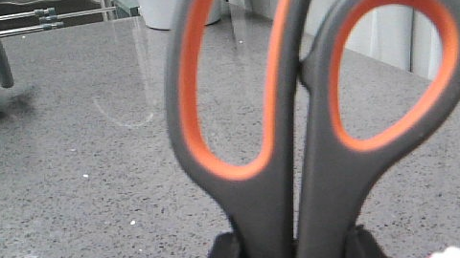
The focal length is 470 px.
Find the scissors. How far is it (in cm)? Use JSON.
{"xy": [343, 164], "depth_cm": 11.9}
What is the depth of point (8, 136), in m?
0.466
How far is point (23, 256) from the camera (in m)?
0.299
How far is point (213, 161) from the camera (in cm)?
11.3
